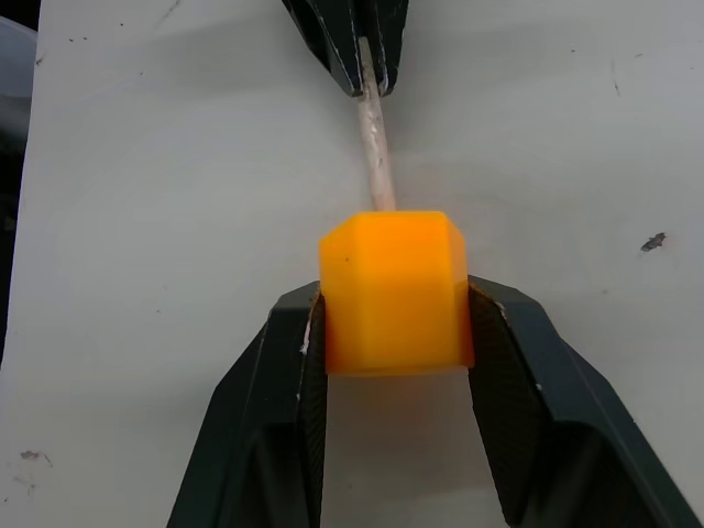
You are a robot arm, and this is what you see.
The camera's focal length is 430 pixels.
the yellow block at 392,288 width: 2.8cm
